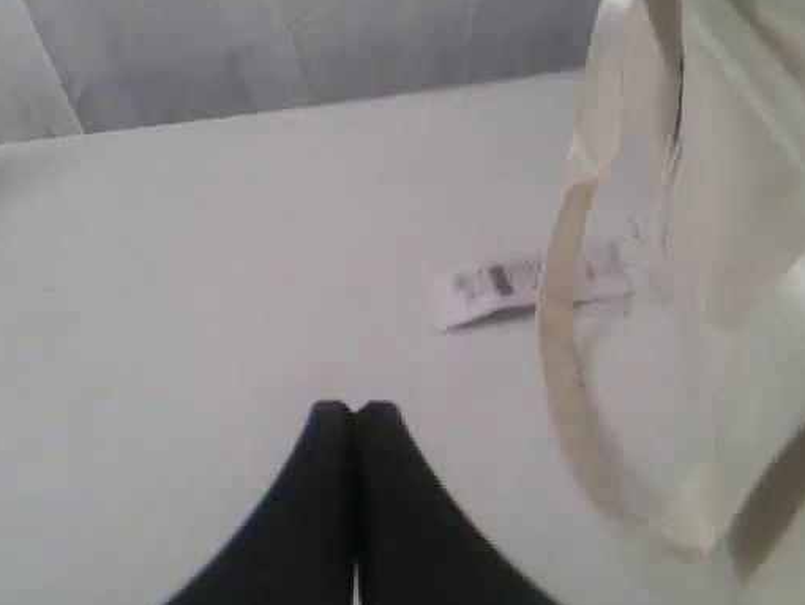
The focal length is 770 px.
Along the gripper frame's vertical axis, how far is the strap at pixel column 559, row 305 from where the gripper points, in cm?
down by 9.8 cm
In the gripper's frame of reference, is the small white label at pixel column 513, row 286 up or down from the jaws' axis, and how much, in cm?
down by 9.5 cm
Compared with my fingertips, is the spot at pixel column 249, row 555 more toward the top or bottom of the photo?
bottom
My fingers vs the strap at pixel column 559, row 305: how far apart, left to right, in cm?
right by 11.1 cm
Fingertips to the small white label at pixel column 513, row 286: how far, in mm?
318 mm
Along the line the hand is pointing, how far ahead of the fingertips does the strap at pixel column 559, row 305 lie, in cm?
27.1 cm
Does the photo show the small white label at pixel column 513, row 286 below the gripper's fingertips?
no
